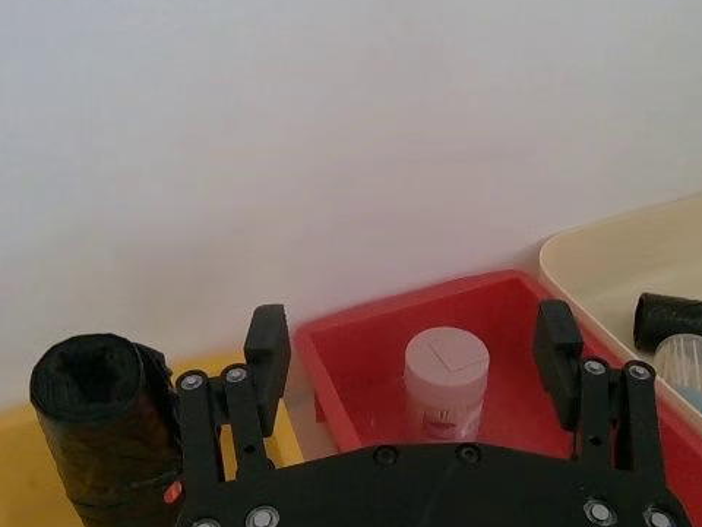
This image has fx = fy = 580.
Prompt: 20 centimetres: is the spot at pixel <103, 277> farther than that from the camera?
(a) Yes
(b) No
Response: (a) Yes

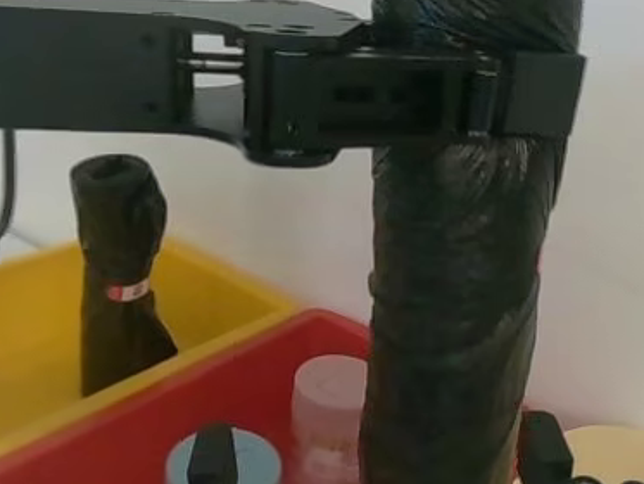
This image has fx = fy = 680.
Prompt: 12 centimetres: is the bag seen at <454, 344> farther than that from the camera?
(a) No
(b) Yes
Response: (b) Yes

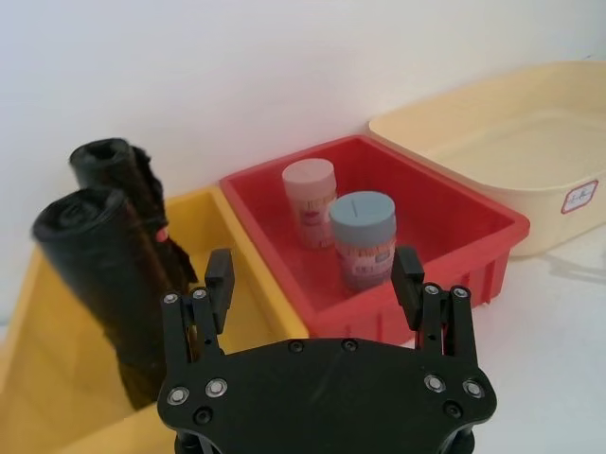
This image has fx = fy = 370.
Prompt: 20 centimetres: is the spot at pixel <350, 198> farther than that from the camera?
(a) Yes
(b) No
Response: (a) Yes

